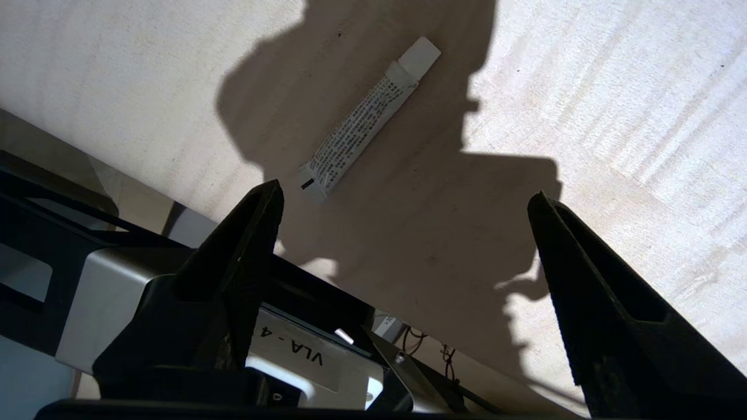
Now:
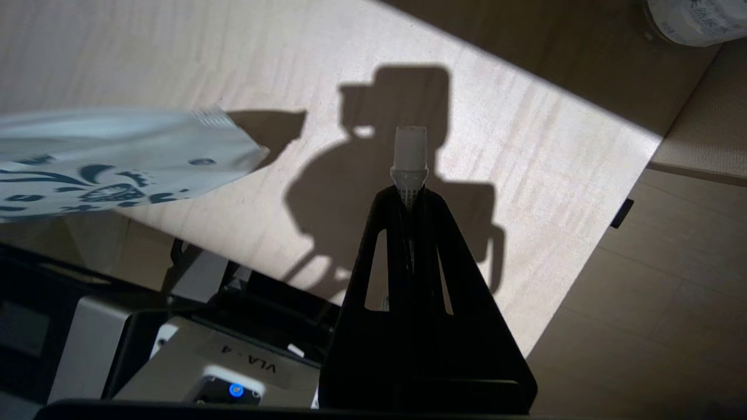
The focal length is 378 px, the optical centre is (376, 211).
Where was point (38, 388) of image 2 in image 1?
[46, 337]
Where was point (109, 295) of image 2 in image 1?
[125, 250]
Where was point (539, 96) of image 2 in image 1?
out of view
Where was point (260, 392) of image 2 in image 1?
[308, 394]
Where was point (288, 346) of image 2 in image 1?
[335, 331]
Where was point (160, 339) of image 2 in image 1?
hidden
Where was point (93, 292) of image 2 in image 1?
[107, 246]
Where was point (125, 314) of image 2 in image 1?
[145, 277]
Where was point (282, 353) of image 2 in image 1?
[328, 337]
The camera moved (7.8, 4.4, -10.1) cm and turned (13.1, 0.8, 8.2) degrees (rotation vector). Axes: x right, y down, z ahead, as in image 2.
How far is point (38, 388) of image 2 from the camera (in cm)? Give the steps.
Same point in image 1: (46, 337)
Lens distortion: small
With the camera's turn undone = (46, 337) rotated by (-13.1, -0.8, -8.2) degrees = (23, 501)
Shift in y = 501 − 388 = 113 px
Pixels from centre = 501 − 211 = 290 px
Depth = (focal length × move down − pixels from centre × move ahead) ÷ shift = (378 × 4.4 − 290 × (-10.1)) ÷ 113 = (1663.2 − (-2929)) ÷ 113 = 4592.2 ÷ 113 = 40.6 cm
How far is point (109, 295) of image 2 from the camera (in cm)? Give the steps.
Same point in image 1: (125, 250)
Lens distortion: small
With the camera's turn undone = (125, 250) rotated by (-13.1, -0.8, -8.2) degrees = (116, 381)
Shift in y = 381 − 295 = 86 px
Pixels from centre = 381 − 211 = 170 px
Depth = (focal length × move down − pixels from centre × move ahead) ÷ shift = (378 × 4.4 − 170 × (-10.1)) ÷ 86 = (1663.2 − (-1717)) ÷ 86 = 3380.2 ÷ 86 = 39.3 cm
